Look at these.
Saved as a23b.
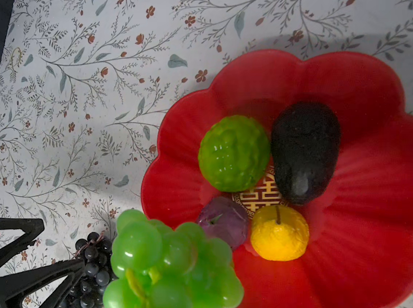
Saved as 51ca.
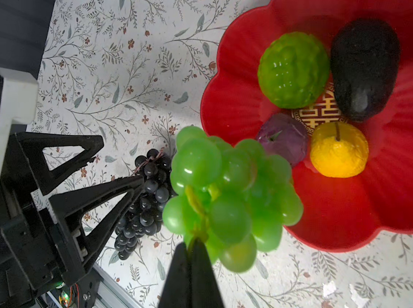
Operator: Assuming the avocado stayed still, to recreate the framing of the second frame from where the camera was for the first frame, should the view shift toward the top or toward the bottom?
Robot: toward the bottom
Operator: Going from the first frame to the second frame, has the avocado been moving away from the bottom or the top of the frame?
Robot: the bottom
